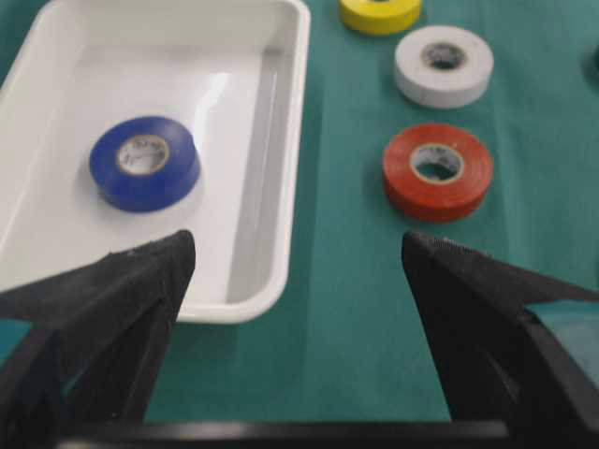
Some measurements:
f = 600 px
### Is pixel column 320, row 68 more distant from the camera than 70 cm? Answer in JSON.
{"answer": false}

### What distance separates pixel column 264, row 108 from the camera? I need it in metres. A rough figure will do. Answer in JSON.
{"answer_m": 0.47}

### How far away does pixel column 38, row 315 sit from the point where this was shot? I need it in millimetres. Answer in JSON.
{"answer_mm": 99}

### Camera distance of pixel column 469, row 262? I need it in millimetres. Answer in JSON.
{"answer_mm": 126}

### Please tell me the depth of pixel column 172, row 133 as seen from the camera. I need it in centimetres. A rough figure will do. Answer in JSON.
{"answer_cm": 43}

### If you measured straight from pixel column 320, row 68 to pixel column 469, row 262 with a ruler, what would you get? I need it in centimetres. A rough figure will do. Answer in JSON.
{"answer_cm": 39}

